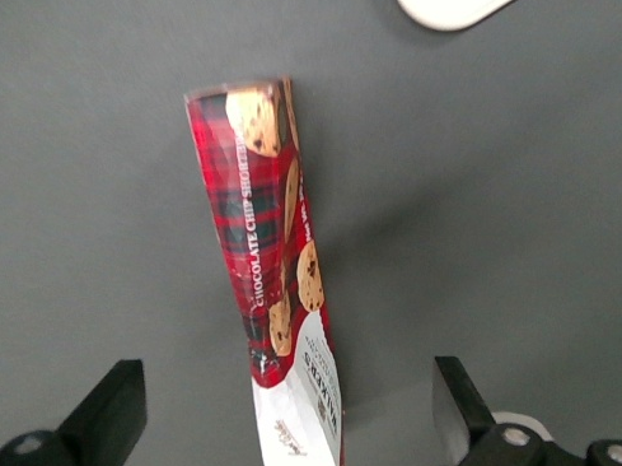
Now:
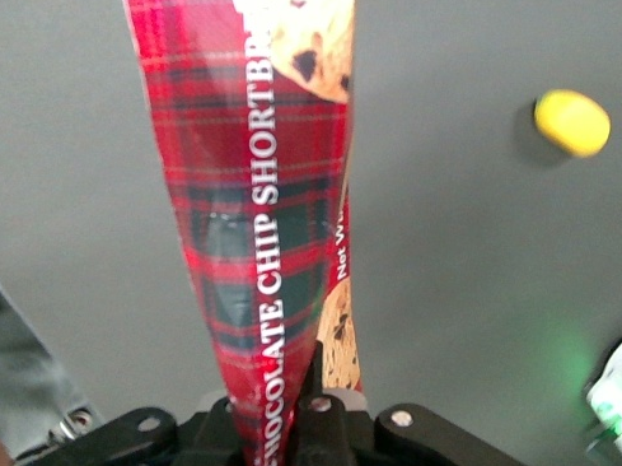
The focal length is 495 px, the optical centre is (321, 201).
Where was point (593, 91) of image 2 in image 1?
out of view
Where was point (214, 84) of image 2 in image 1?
moved
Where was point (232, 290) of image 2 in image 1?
moved
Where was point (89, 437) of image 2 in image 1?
on the gripper
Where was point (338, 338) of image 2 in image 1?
moved
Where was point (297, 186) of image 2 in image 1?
moved
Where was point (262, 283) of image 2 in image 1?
moved
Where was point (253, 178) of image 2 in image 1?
moved
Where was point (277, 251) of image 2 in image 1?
moved
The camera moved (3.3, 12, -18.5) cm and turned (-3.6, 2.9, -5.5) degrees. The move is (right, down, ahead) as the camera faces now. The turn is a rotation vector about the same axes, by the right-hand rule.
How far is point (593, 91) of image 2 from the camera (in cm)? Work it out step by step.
Same point in image 1: out of view, so can't triangulate
Depth ~ 53.5 cm
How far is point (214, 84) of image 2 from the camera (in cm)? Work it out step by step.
Same point in image 1: it moved, so can't triangulate
Depth ~ 7.9 cm
